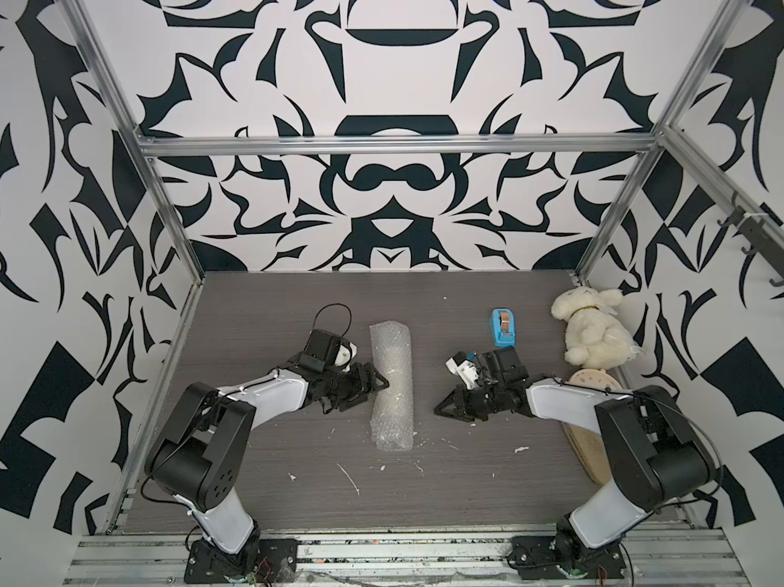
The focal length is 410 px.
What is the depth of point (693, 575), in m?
0.737
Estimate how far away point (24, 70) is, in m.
0.668
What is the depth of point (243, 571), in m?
0.671
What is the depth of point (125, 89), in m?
0.862
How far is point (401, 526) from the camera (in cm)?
79.8
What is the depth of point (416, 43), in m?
0.801
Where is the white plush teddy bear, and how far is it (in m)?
(597, 336), 0.956 m
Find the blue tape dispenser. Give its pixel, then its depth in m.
(504, 332), 1.058 m
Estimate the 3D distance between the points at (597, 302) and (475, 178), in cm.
45.3
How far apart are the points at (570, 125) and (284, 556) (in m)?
1.096
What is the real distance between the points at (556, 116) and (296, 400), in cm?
83.2
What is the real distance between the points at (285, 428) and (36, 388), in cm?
45.7
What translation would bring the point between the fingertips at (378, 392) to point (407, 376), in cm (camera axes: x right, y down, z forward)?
6.7, -3.3, 2.4
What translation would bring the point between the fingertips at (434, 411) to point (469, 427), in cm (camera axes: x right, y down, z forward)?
8.3, 4.2, 2.1
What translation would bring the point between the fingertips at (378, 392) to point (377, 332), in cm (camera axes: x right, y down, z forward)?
0.0, -13.0, 9.2
